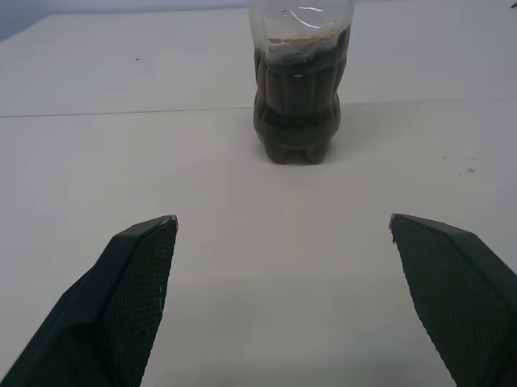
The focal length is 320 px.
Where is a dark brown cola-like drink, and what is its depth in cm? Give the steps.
Position in the image: (296, 114)
Opposite edges: (256, 94), (337, 95)
Span in pixels = √((337 − 256)² + (95 − 94)²) = 81 px
Actual span ≈ 5.3 cm
Distance from the camera = focal length × actual span / span in pixels = 320 × 5.3 / 81 = 20.9 cm
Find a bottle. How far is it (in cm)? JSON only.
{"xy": [300, 36], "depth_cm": 17.3}
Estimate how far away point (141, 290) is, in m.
0.07
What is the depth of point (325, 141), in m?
0.22
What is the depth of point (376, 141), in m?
0.24
